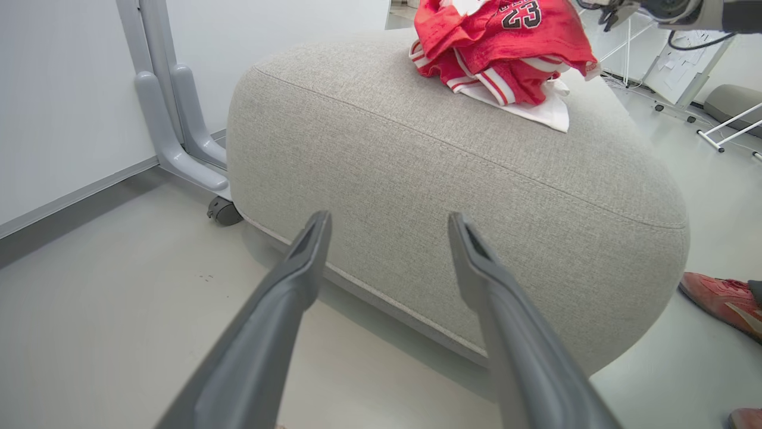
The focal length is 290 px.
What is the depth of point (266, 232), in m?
0.413
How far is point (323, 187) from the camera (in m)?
0.322
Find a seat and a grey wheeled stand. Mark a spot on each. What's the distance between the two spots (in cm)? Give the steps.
Seat: pixel (452, 178), depth ≈ 26.8 cm
Grey wheeled stand: pixel (178, 118), depth ≈ 55.5 cm
Offset in the image plane ≈ 48.1 cm
Depth offset = 55.5 − 26.8 = 28.7 cm
Distance = √(offset in the image plane² + depth offset²) = √(48.1² + 28.7²) = 56.0 cm
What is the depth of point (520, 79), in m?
0.282
